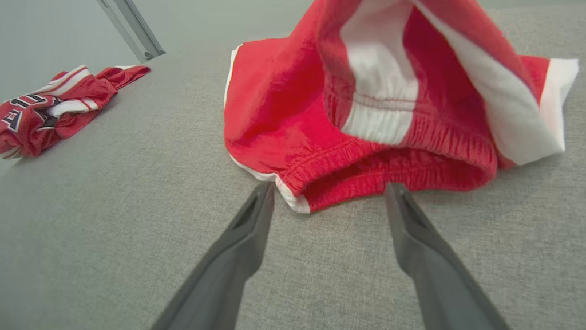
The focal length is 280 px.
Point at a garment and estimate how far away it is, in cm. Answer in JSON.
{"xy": [396, 95], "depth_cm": 10.4}
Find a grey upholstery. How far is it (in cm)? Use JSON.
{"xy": [86, 234], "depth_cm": 24.7}
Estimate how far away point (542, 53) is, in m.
0.24
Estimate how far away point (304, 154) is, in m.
0.20
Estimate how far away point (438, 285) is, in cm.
6.7
